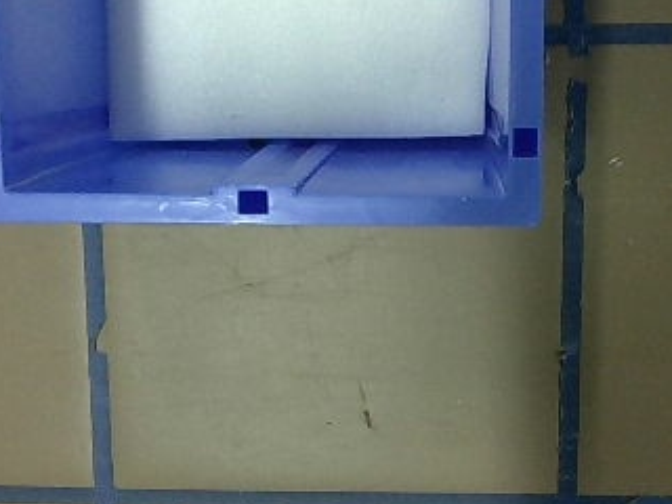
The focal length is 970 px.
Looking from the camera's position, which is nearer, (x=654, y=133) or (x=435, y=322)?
(x=654, y=133)

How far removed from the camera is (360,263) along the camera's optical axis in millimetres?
482

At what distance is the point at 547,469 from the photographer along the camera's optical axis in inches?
19.50

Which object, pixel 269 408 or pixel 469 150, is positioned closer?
pixel 469 150

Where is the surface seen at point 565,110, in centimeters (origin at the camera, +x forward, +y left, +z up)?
(45.4, -11.0, 6.7)

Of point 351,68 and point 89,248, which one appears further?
point 89,248

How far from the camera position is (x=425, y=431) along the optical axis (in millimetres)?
498

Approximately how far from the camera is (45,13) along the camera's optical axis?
376mm

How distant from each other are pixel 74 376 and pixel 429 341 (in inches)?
7.20

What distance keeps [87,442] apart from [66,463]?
0.017 metres

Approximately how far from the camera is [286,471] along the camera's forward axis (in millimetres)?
511

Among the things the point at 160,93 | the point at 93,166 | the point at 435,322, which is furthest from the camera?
the point at 435,322

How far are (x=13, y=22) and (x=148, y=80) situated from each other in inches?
3.61

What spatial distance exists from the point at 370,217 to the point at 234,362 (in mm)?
190

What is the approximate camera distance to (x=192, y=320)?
1.637 ft

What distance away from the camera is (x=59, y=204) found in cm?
35.0

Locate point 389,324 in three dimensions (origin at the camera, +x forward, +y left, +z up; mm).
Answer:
(488, -27, -36)

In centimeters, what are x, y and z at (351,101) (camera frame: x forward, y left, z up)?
(43.2, -0.7, 6.7)

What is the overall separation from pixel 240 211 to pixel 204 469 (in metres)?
0.220

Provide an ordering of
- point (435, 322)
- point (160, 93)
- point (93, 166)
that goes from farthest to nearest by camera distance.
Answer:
point (435, 322) > point (160, 93) > point (93, 166)

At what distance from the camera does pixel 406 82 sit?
427 mm

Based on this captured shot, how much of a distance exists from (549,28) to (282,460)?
10.05 inches

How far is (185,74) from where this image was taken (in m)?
0.436
